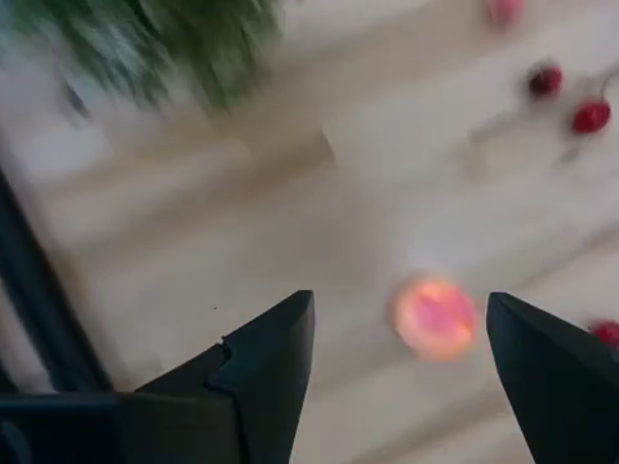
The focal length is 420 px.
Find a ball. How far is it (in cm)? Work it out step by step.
Location: (435, 317)
Edges: (402, 284), (466, 348)
Size in the image = sqrt((466 - 402)**2 + (348 - 284)**2) = 91 px
Real size ~ 6.6 cm
Depth = focal length * real size / size in the image = 420 * 6.6 / 91 = 30.5 cm
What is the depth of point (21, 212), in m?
0.28
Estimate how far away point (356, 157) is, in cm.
31.4
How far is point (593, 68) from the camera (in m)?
0.34
